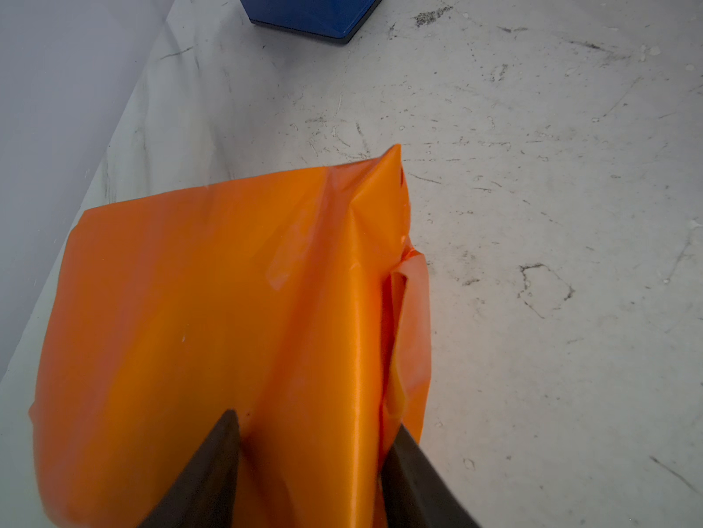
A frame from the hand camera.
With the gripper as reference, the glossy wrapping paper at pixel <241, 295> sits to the left.
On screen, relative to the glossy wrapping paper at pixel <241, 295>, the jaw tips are lower.
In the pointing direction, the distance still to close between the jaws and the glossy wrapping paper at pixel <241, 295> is 3.3 cm.
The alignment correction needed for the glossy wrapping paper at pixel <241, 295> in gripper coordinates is 2.7 cm to the left and 2.6 cm up.
